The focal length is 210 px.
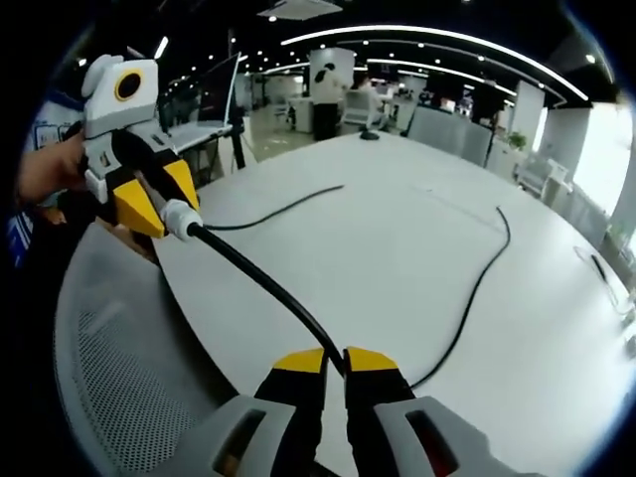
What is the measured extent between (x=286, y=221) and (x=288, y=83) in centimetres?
587.8

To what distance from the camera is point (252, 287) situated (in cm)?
28.4

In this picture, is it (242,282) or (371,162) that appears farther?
(371,162)

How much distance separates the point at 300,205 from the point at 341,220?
10.1 centimetres

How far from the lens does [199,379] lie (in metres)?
0.184

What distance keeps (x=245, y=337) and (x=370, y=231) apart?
0.904ft

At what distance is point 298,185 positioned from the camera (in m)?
0.516

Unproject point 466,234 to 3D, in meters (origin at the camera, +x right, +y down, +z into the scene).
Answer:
(0.304, -0.030, 0.389)

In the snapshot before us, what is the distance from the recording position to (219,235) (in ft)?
1.208

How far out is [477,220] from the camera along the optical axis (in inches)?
17.09

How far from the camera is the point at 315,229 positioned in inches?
15.11

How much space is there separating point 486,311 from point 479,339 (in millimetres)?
56

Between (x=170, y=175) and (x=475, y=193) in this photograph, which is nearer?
(x=170, y=175)

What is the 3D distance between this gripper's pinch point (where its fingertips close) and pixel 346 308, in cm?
14.2

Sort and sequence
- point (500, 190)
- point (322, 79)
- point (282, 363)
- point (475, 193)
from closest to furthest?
1. point (282, 363)
2. point (475, 193)
3. point (500, 190)
4. point (322, 79)

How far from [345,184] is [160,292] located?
1.576ft

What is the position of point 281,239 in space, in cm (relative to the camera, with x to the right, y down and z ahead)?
(-8.0, -1.3, 36.0)

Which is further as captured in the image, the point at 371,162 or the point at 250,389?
the point at 371,162

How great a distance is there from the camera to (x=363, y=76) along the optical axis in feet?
7.414

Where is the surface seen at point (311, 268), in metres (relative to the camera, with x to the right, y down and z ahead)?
(-0.024, 0.032, 0.314)

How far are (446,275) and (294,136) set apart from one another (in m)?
4.143

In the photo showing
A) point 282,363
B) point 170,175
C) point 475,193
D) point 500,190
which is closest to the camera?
point 282,363

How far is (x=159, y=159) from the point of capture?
111 millimetres

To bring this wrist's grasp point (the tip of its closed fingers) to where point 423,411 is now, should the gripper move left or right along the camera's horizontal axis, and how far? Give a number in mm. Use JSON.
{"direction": "right", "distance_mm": 25}

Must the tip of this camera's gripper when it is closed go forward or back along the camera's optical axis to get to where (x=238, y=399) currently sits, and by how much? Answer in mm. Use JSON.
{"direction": "back", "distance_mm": 76}

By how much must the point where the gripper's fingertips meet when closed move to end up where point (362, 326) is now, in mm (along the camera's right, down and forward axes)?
(39, 36, 120)

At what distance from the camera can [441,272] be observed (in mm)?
310
